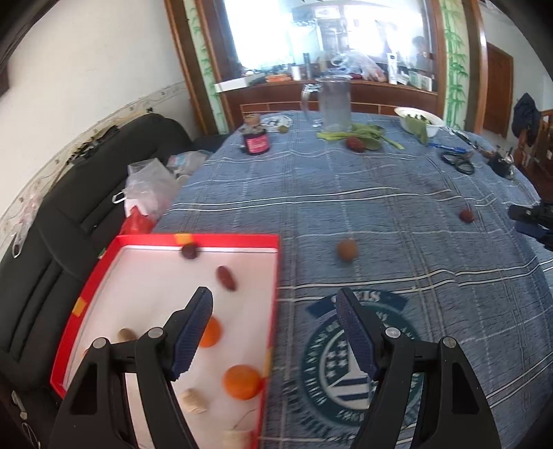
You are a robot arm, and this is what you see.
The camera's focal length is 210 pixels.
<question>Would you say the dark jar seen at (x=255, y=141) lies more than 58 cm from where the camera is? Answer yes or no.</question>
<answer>No</answer>
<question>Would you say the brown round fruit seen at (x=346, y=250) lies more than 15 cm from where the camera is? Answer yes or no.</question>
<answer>Yes</answer>
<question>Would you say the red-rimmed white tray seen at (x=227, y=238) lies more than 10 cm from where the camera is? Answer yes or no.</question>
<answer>Yes</answer>
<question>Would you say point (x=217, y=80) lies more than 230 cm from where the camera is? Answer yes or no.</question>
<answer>No</answer>
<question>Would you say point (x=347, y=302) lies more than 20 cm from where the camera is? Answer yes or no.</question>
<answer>No</answer>
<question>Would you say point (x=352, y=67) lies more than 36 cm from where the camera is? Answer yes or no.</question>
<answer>Yes</answer>
